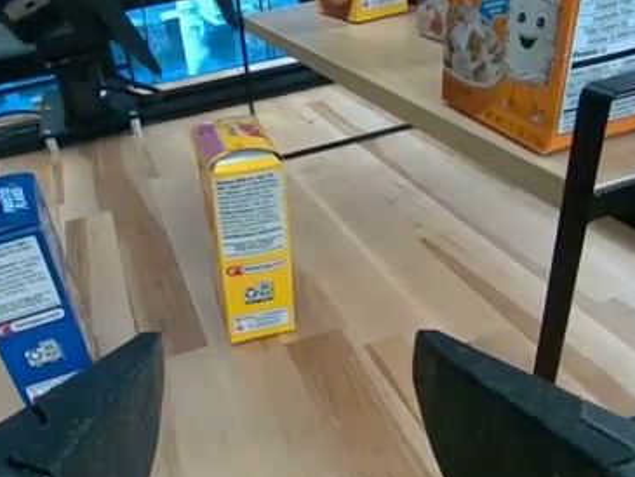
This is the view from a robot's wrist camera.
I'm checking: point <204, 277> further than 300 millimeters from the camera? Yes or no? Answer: yes
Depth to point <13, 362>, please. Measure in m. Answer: 0.277 meters
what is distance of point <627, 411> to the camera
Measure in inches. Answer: 11.8 inches
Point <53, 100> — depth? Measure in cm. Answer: 75.7 centimeters
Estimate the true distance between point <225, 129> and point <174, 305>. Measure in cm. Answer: 13.9 centimeters
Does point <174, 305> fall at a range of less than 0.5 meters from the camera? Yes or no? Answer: yes
